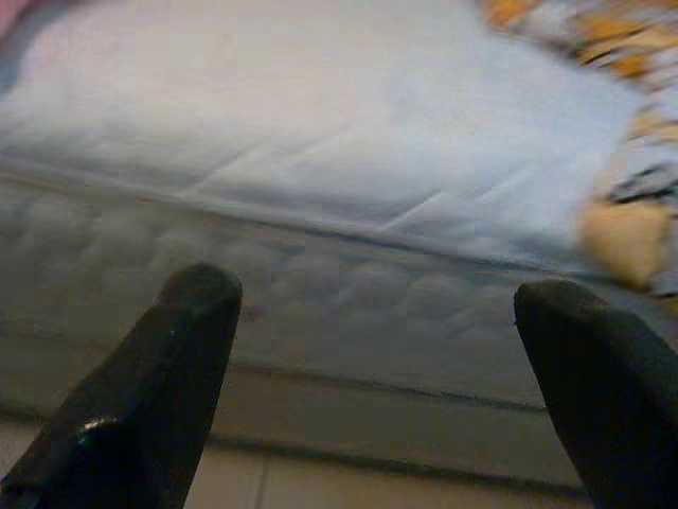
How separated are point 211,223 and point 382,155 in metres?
0.190

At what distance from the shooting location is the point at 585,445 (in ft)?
0.255

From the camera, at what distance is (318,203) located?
0.434m

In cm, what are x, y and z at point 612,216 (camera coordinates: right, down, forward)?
(26.5, -3.7, 42.1)

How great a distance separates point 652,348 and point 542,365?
2.7 cm

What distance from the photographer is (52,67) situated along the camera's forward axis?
48.6 cm

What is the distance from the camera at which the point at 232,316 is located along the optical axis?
3.69 inches

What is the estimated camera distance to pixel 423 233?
1.456 feet

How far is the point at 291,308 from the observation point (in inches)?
19.66

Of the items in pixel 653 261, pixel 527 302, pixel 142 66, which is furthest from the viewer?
pixel 142 66

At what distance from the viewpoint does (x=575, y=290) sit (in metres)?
0.089

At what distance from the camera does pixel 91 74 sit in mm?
489

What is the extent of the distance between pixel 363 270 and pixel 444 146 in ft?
0.524

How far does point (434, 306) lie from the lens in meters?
0.488

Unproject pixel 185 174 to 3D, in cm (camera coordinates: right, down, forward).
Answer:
(-15.7, -8.1, 43.5)

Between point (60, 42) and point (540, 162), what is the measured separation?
582 millimetres

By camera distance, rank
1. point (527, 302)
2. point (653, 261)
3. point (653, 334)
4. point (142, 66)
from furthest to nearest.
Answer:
point (142, 66) → point (653, 261) → point (527, 302) → point (653, 334)

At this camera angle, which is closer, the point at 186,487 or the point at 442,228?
the point at 186,487

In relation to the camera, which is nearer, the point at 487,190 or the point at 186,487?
the point at 186,487

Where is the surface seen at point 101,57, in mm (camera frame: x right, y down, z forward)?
(-291, -238, 520)

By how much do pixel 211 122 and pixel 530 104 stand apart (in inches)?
16.09

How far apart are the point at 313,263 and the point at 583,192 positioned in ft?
0.939

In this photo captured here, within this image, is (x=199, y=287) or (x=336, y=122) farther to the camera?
(x=336, y=122)
